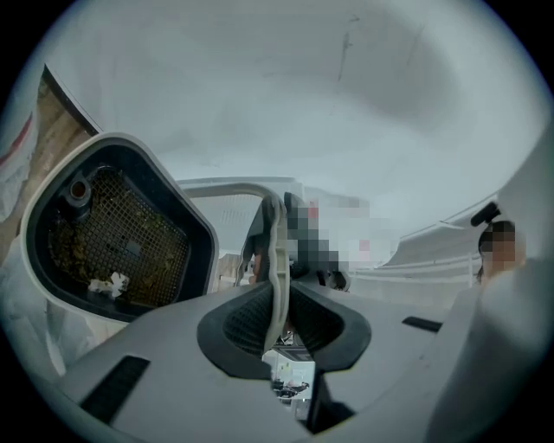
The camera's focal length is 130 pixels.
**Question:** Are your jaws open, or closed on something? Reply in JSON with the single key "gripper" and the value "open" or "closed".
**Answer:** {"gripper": "closed"}

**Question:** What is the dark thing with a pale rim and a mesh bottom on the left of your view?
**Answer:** It looks like a basket or strainer-like bin with a grid at the bottom.

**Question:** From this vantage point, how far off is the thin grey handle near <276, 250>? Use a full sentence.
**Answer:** The distance from the camera to the thin grey handle near <276, 250> is 4.4 inches.

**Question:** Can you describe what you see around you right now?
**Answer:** I see a wide-angle view with a large, smooth pale surface across the top and a dark container with a light rim on the left, holding some brownish bits and a small white clump. A pale curved piece runs down between my dark finger pads in the middle. At the right edge is someone with dark hair whose face is blurred out, and part of the center is pixelated too.

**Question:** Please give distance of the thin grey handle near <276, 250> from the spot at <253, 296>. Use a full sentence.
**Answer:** As the crow flies, the thin grey handle near <276, 250> to the spot at <253, 296> is 1.7 inches.

